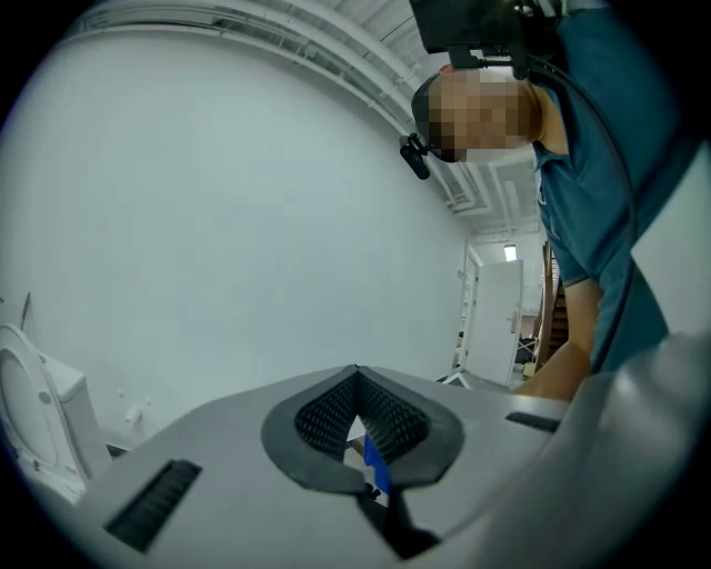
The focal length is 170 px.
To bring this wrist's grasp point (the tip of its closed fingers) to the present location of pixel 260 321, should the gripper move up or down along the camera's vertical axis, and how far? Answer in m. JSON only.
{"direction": "down", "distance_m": 0.113}

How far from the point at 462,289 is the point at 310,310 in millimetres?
2115

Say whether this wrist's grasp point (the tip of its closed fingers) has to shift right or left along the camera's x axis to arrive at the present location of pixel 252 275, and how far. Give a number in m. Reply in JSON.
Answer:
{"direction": "left", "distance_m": 0.441}

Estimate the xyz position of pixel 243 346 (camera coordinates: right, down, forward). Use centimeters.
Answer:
(-46.9, 26.5, 60.5)

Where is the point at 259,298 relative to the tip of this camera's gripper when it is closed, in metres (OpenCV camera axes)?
(-0.418, 0.012, 0.547)

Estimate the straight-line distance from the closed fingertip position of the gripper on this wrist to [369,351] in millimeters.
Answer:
1003

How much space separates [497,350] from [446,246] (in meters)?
1.825

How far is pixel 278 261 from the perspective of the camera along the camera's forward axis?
2.329 feet

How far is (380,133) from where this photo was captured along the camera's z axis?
3.738 ft

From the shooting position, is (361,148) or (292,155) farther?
(361,148)

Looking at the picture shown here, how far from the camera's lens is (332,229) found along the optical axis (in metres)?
0.880

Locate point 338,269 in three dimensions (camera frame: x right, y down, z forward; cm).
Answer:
(-9.4, -7.4, 90.1)

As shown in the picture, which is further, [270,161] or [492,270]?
[492,270]

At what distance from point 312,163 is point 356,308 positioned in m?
0.860

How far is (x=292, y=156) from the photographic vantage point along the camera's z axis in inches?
28.67

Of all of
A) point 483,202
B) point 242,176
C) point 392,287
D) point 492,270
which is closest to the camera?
point 242,176

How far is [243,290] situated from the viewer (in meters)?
0.618

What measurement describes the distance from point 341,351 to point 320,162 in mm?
1084

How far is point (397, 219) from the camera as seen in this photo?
1.214 meters

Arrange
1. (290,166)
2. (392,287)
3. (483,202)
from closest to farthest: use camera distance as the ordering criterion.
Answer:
(290,166)
(392,287)
(483,202)

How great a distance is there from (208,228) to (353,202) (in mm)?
777

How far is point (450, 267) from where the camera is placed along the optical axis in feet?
5.942

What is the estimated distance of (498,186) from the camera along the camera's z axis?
129.4 cm

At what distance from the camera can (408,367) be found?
1301 millimetres

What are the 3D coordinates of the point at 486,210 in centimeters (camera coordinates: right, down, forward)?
(159.8, -89.2, 166.0)

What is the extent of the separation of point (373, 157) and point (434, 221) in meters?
0.913

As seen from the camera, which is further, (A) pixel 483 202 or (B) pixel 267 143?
(A) pixel 483 202
